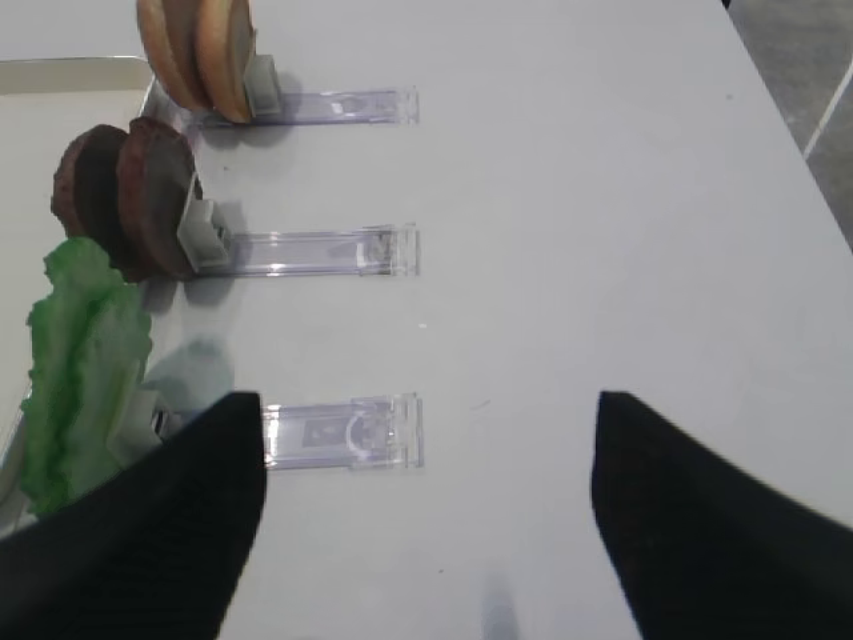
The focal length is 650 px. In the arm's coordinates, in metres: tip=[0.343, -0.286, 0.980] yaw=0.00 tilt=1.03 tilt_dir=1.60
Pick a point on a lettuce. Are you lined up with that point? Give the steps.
Lettuce: at (87, 368)
Where the gripper would land, going straight down: (445, 632)
Error right in the image ≈ -0.125 m
Error up in the image ≈ 0.068 m
Image right, in the arm's axes = (cos(yaw), sin(yaw)) = (cos(0.00), sin(0.00)) = (1.000, 0.000)
Image up, in the arm's axes = (-sin(yaw), cos(yaw)) = (0.000, 1.000)
Move = error right × image right + error up × image up = -0.125 × (1.000, 0.000) + 0.068 × (0.000, 1.000) = (-0.125, 0.068) m
Target = tip + move = (0.343, -0.286) + (-0.125, 0.068) = (0.218, -0.218) m
Length of the move = √((-0.125)² + 0.068²) = 0.142 m
Lined up (within 0.02 m)? 0.142 ≥ 0.02, so no
